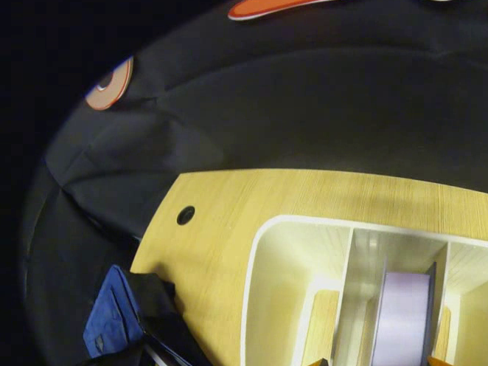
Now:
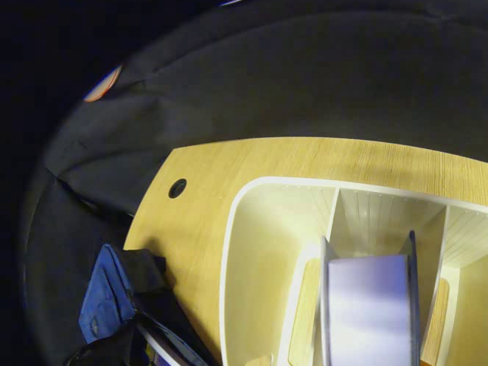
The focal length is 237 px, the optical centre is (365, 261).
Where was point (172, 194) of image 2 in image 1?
[180, 220]
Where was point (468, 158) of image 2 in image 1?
[465, 189]
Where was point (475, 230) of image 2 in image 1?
[473, 260]
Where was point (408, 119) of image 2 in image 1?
[409, 154]
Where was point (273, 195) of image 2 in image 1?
[290, 231]
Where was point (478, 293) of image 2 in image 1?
[478, 317]
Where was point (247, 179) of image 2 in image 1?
[262, 213]
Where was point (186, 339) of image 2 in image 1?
[194, 363]
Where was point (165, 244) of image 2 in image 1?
[174, 270]
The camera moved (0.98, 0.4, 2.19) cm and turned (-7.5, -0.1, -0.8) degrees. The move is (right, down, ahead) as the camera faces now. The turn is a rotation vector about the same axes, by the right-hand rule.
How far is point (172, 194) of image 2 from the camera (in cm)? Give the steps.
Match in image 1: (180, 220)
Lens distortion: too large to triangulate
Estimated depth ≈ 39.1 cm
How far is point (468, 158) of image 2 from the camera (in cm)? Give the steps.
Match in image 1: (465, 189)
Lens distortion: too large to triangulate
Estimated depth ≈ 37.5 cm
